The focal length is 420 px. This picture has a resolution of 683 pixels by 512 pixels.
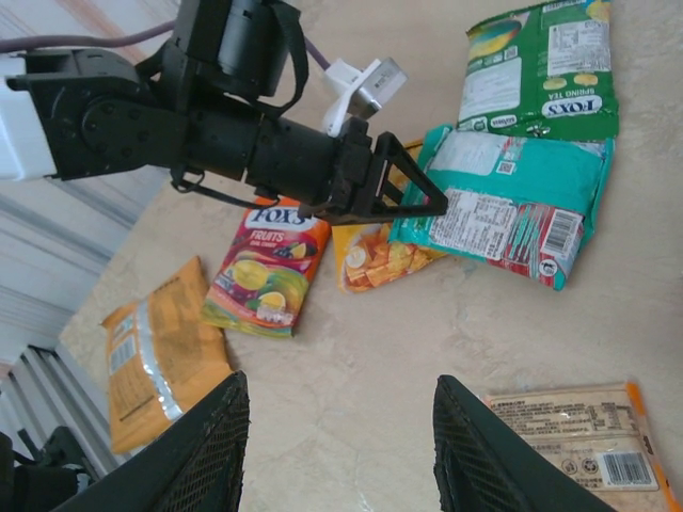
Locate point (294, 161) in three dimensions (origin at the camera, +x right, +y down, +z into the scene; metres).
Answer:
(-0.032, -0.065, 0.297)

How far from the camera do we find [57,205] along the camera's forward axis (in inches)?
25.47

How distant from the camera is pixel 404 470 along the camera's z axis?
11.98 inches

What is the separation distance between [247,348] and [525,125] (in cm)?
34.2

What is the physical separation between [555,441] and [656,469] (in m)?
0.050

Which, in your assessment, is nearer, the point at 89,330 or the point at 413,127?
the point at 413,127

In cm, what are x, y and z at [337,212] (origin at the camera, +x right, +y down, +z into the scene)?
(-0.1, -2.9, 30.1)

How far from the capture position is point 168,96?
0.261 m

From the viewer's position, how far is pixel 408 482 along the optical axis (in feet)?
0.982

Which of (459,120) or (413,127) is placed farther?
(413,127)

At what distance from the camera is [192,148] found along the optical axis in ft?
0.907

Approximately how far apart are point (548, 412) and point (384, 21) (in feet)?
1.762

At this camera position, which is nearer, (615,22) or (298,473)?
(298,473)

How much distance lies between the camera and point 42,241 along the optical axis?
0.646m

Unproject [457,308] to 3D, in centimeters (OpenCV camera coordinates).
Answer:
(9.6, 4.5, 34.1)

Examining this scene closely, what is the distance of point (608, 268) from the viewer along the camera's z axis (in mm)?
298

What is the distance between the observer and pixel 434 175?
361 mm

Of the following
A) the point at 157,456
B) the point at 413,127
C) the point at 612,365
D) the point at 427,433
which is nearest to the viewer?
the point at 157,456

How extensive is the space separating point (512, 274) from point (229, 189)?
39.8 cm

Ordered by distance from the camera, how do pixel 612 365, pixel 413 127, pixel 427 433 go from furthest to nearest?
pixel 413 127 → pixel 427 433 → pixel 612 365

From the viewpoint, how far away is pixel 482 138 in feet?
1.193

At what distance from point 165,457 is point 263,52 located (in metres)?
0.255

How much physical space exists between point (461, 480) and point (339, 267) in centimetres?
32.6
